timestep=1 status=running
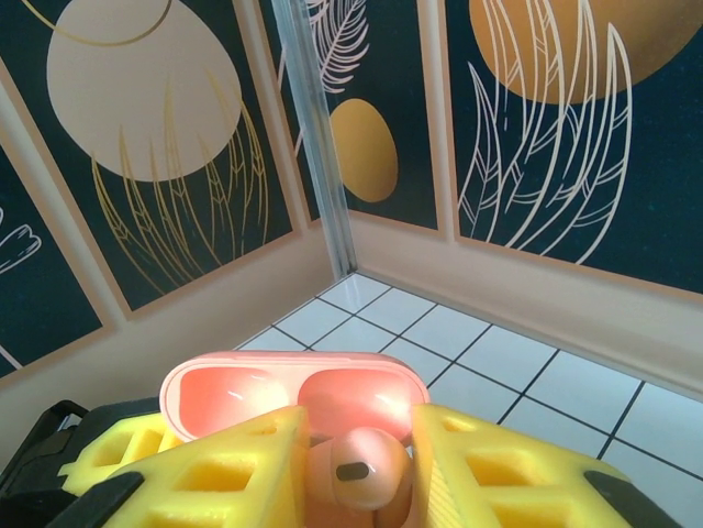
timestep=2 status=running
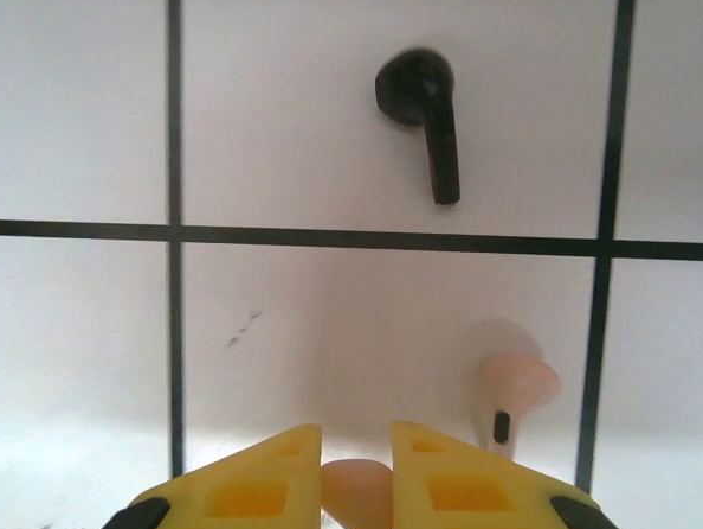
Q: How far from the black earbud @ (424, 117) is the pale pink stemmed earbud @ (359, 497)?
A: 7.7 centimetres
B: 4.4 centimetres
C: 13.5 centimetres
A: A
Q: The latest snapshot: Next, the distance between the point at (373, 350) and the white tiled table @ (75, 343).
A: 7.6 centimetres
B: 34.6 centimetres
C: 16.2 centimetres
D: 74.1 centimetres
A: A
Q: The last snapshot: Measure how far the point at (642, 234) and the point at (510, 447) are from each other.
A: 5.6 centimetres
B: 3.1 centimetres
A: A
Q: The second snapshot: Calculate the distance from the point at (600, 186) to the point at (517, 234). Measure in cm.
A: 2.0 centimetres.
